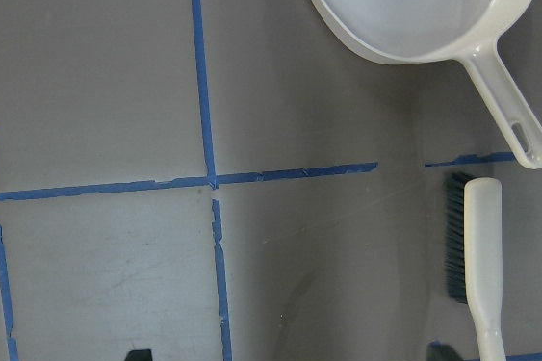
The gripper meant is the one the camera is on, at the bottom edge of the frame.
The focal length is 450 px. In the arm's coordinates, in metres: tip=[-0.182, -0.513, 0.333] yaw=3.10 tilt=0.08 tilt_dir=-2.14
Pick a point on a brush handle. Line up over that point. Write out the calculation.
Brush handle: at (483, 192)
Going straight down, the gripper lands at: (254, 236)
Gap right in the image ≈ 0.234 m
Gap up in the image ≈ 0.045 m
Image right, in the arm's axes = (cos(yaw), sin(yaw)) = (cos(3.10), sin(3.10)) = (-0.999, 0.042)
Image up, in the arm's axes = (-sin(yaw), cos(yaw)) = (-0.042, -0.999)
Move = gap right × image right + gap up × image up = 0.234 × (-0.999, 0.042) + 0.045 × (-0.042, -0.999) = (-0.236, -0.035) m
New position = tip + move = (-0.182, -0.513) + (-0.236, -0.035) = (-0.418, -0.548) m
Length of the move = √((-0.236)² + (-0.035)²) = 0.239 m
Lined up before the move (within 0.02 m)? 0.239 ≥ 0.02, so no
